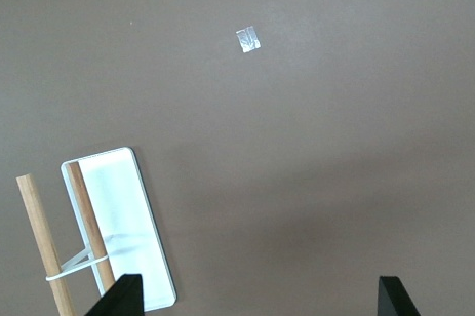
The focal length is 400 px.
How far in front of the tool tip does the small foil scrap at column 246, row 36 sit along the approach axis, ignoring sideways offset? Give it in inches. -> 15.2 inches
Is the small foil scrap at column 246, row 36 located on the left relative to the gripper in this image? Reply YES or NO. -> YES
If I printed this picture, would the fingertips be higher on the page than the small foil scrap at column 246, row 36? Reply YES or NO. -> NO
